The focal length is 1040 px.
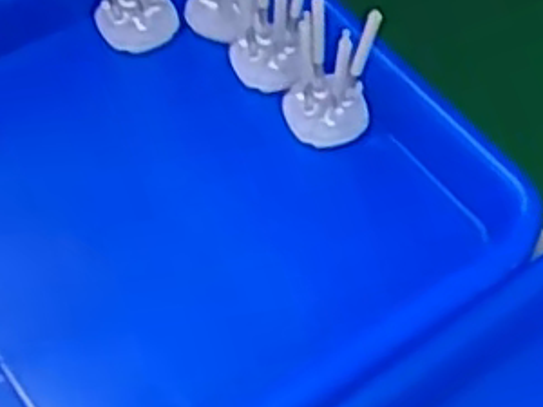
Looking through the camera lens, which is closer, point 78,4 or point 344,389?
point 344,389

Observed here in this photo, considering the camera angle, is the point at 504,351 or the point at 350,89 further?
the point at 350,89

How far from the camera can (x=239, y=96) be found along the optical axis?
18.99 inches

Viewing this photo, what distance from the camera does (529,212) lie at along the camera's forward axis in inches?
16.10

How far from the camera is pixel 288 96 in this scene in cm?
47.0

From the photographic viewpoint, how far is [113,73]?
49.2 cm

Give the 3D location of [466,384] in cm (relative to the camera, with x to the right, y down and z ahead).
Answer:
(7.5, 7.0, 39.8)

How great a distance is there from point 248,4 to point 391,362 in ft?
0.64

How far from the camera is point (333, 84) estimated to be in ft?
1.49

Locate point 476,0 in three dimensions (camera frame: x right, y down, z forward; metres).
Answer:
(0.275, -0.272, 1.383)

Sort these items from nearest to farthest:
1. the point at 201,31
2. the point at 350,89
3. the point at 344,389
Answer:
the point at 344,389, the point at 350,89, the point at 201,31

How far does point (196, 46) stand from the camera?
49.2cm

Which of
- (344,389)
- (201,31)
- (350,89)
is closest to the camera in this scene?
(344,389)

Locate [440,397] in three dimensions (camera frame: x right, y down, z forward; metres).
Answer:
(0.064, 0.074, 0.393)

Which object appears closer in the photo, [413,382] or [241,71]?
[413,382]

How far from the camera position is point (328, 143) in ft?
1.52

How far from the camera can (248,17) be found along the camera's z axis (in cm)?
48.5

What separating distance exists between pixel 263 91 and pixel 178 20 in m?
0.05

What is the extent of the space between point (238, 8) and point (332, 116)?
8.1cm

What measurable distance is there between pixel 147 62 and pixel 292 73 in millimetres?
71

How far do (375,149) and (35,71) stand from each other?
0.525 ft

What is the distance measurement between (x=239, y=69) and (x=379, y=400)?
0.576ft

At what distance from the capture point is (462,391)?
39.7 centimetres
